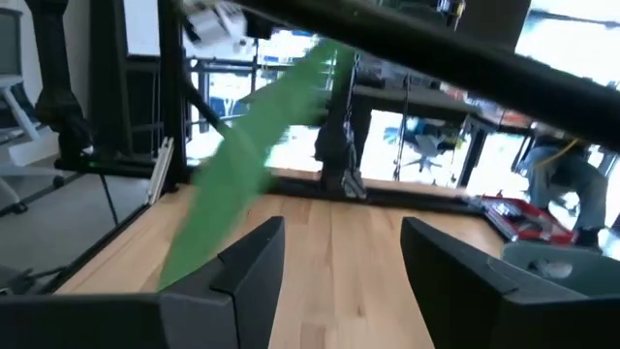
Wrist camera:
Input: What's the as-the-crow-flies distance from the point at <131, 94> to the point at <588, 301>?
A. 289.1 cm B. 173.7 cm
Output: A
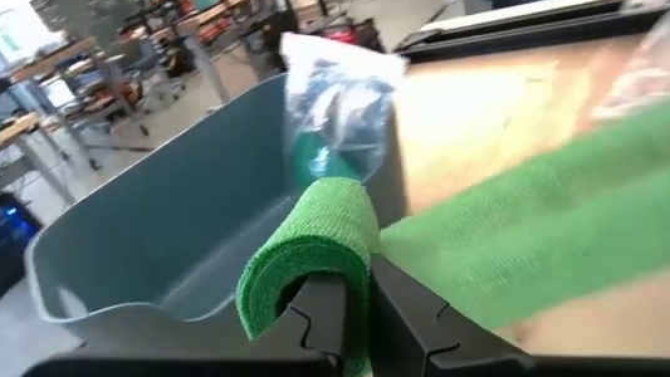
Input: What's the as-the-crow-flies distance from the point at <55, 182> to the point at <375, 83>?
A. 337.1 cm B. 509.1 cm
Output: A
